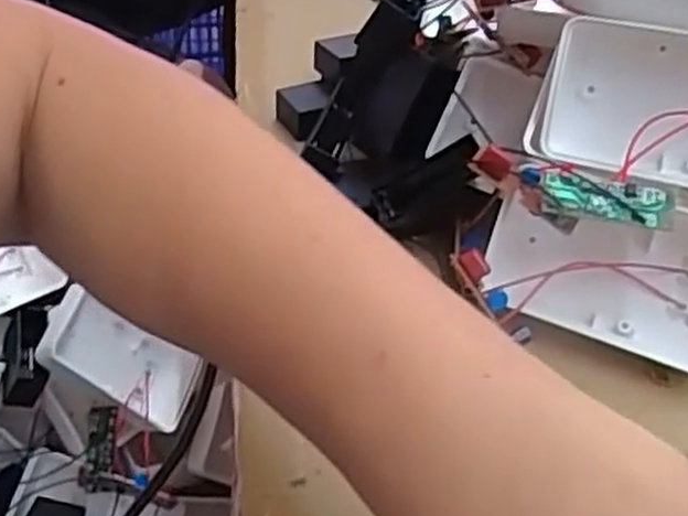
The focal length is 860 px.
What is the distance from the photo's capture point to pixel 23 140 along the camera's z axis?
236 mm

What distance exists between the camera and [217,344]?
9.41 inches

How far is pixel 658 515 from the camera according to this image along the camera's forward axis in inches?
7.40

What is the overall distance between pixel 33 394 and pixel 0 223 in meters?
0.257

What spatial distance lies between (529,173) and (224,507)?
11.66 inches

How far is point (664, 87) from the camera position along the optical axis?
1.108ft

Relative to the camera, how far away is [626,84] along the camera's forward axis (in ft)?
1.120

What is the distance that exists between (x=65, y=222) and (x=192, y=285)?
4.3 cm

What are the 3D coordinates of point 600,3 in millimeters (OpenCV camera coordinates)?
(99, -99, 333)

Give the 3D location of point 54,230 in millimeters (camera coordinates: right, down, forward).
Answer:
(-85, -8, 246)

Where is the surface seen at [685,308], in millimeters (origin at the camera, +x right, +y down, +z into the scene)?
(131, 18, 348)

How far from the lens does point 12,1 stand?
254 millimetres

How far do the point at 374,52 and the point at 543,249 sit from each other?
121 millimetres

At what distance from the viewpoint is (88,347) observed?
0.505 m

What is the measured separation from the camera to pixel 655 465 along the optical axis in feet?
0.633

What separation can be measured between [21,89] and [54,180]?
0.028 metres

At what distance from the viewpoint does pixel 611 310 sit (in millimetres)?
347
